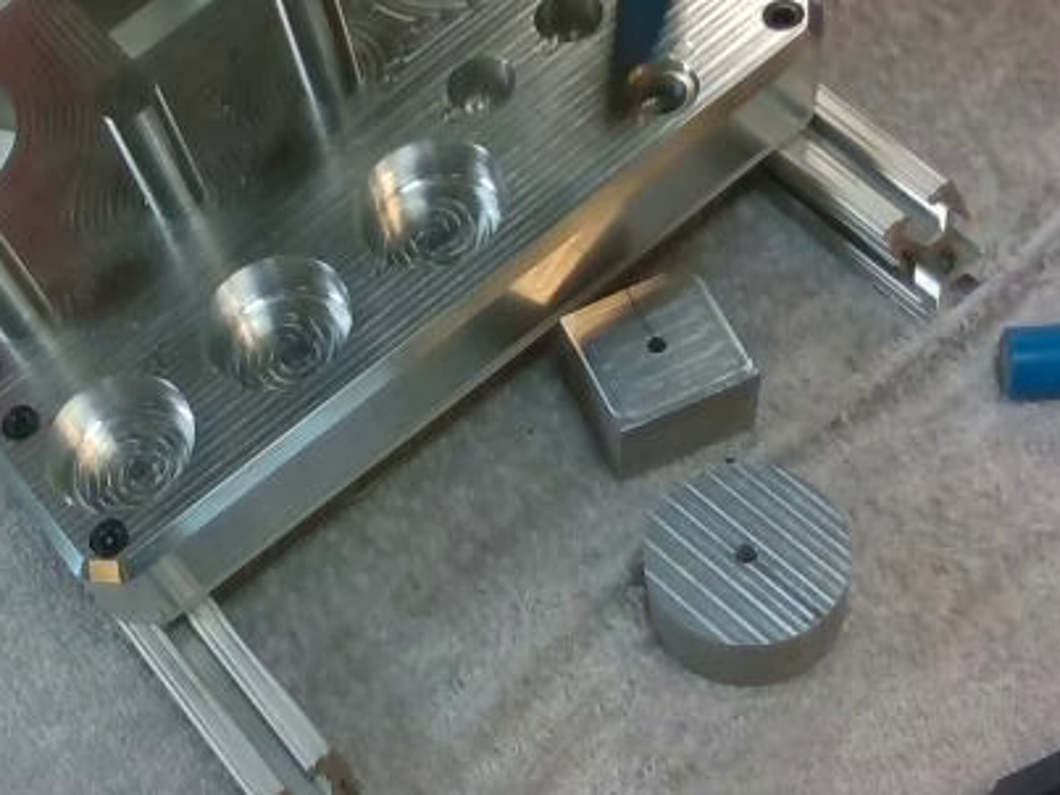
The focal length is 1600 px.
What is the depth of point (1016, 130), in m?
0.46
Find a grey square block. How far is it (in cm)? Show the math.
Pixel: (664, 375)
Endpoints: (626, 291), (695, 448)
Size in pixels = sqrt((695 - 626)**2 + (448 - 291)**2) = 171 px
Physical size ~ 4.6 cm
Distance = focal length * physical size / size in pixels = 1600 * 4.6 / 171 = 43.0 cm
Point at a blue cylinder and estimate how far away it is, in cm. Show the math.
Pixel: (1048, 361)
Endpoints: (1050, 325), (1050, 398)
Size in pixels = 398 - 325 = 73 px
Physical size ~ 1.9 cm
Distance = focal length * physical size / size in pixels = 1600 * 1.9 / 73 = 41.6 cm
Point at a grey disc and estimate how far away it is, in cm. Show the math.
Pixel: (745, 546)
Endpoints: (746, 464), (746, 683)
Size in pixels = 683 - 464 = 219 px
Physical size ~ 5.5 cm
Distance = focal length * physical size / size in pixels = 1600 * 5.5 / 219 = 40.2 cm
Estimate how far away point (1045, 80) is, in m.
0.46
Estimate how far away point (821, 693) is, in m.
0.41
